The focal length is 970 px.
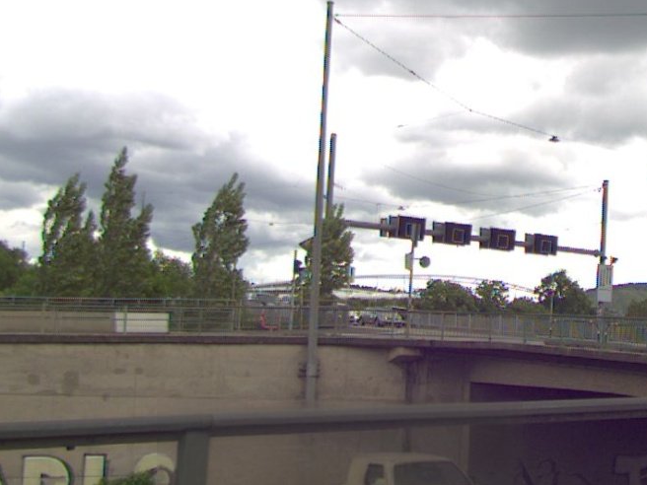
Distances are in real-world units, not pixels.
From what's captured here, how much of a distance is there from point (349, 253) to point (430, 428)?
512 inches

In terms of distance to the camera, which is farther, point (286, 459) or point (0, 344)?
point (286, 459)

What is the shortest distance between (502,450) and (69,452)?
53.4 ft

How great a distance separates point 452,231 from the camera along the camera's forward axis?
2260 inches

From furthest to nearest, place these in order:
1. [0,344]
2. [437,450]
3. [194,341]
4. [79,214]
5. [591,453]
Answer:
[79,214], [591,453], [437,450], [194,341], [0,344]

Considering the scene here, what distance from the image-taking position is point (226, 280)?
45469mm

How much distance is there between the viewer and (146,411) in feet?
110

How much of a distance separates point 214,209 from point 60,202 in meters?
6.65

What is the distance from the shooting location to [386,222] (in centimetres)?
5633

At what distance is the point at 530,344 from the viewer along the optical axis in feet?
104

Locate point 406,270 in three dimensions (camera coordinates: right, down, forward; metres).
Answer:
(3.16, 1.00, 36.66)

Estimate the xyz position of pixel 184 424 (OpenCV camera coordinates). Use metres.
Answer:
(-4.64, 6.01, 34.06)

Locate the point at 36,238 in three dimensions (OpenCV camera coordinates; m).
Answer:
(-11.94, -0.10, 43.97)

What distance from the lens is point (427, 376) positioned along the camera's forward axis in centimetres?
3745

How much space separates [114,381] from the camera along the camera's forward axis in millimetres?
33341

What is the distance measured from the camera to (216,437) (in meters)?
34.4

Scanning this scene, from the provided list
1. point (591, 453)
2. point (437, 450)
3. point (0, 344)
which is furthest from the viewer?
point (591, 453)

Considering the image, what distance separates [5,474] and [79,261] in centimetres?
1888

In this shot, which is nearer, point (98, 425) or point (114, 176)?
point (98, 425)

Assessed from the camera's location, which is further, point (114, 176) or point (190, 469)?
point (114, 176)

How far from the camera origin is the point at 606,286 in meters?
62.1

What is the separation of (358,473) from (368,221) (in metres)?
21.9

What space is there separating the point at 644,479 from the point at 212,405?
64.8 ft
